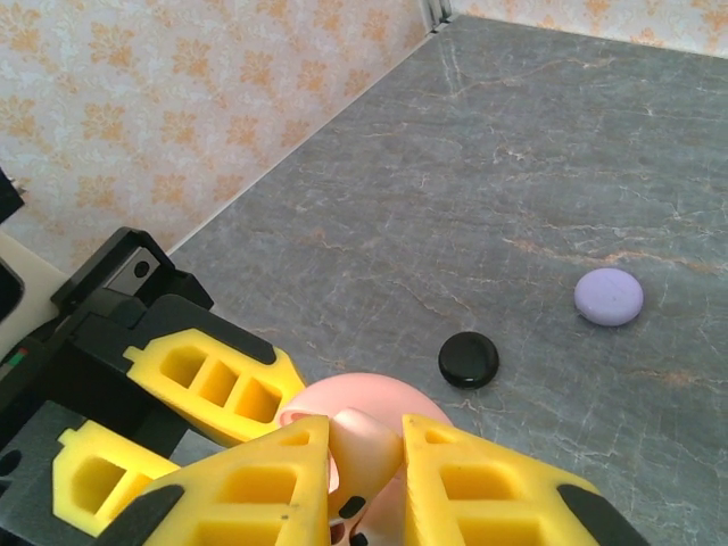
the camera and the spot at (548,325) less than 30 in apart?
Yes

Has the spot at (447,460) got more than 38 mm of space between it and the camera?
Yes

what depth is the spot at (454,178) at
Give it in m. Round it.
About 0.51 m

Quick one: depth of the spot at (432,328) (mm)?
About 410 mm

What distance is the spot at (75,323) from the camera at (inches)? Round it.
About 5 in

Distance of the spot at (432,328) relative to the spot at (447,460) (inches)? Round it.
About 13 in

